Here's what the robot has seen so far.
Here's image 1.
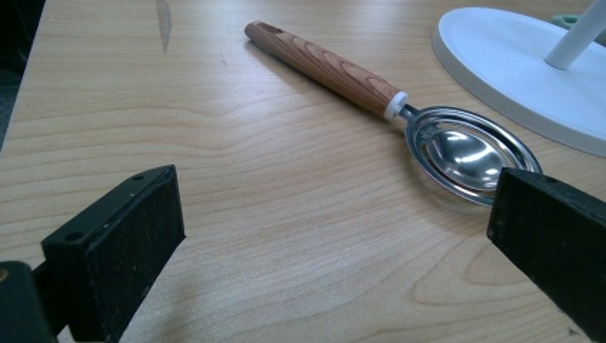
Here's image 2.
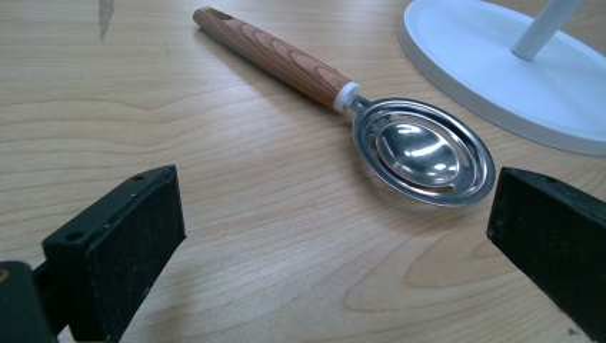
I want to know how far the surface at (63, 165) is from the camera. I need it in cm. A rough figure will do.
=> 12cm
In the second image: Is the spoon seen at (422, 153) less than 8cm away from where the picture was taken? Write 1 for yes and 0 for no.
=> 0
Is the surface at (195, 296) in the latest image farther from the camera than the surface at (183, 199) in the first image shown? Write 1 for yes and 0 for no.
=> 0
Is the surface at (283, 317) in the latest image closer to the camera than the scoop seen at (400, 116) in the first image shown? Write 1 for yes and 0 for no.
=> 1
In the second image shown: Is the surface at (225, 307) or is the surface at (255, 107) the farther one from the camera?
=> the surface at (255, 107)
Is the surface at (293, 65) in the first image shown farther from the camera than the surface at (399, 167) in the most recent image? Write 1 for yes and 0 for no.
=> 1
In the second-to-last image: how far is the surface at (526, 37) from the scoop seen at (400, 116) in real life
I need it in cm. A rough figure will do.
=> 22cm
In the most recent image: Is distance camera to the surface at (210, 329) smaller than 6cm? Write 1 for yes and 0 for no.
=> 0
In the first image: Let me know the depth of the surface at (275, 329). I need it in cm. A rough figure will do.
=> 10cm
